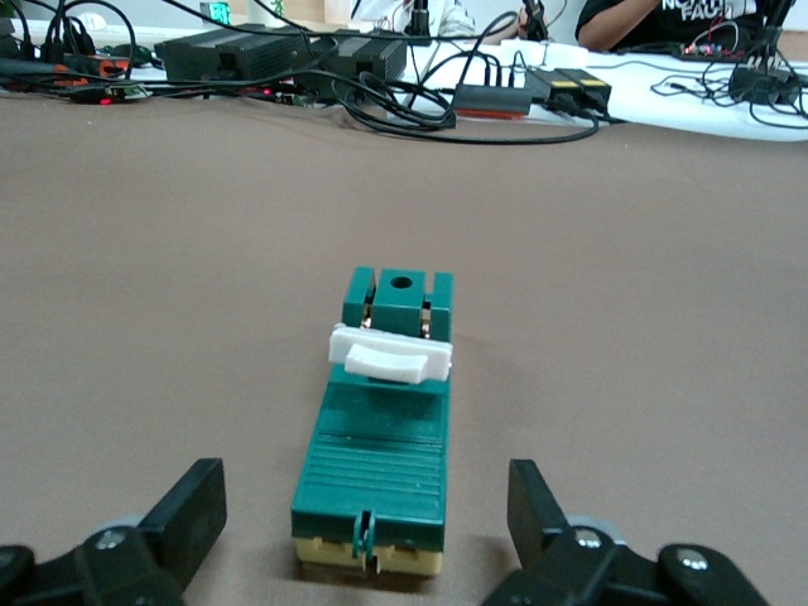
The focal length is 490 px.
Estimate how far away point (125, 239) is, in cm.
31.6
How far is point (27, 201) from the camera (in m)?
0.358
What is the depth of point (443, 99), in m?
0.591
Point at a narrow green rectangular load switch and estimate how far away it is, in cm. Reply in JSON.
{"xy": [369, 504], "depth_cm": 13.6}
